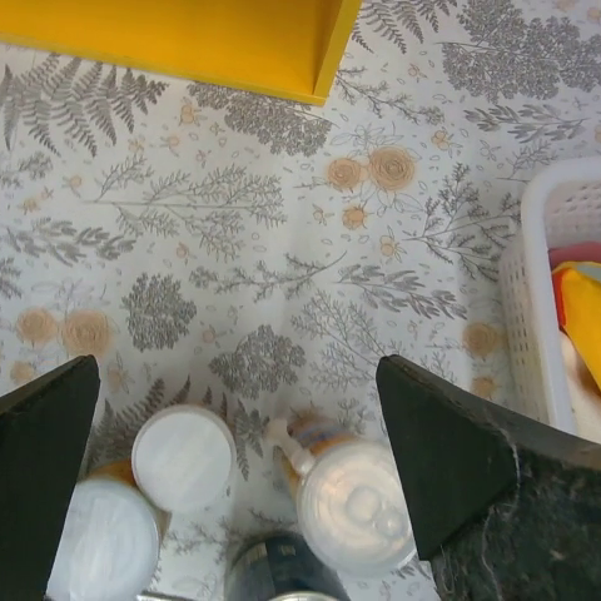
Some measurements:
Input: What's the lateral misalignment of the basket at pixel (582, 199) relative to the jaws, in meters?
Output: My estimate is 0.240 m right.
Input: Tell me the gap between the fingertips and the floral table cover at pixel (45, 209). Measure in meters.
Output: I estimate 0.315 m.
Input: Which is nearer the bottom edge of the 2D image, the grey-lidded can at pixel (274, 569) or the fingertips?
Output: The grey-lidded can at pixel (274, 569) is closer to the bottom edge than the fingertips.
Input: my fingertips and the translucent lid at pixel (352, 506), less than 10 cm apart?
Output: No.
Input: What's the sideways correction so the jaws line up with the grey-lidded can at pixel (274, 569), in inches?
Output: I'd say 0.9 in right.
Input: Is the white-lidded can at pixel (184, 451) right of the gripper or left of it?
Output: Left.
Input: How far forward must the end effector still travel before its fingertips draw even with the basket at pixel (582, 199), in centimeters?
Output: Looks like 19.5 cm.
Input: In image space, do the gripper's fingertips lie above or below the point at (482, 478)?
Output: In the image, the gripper's fingertips are above the point at (482, 478).
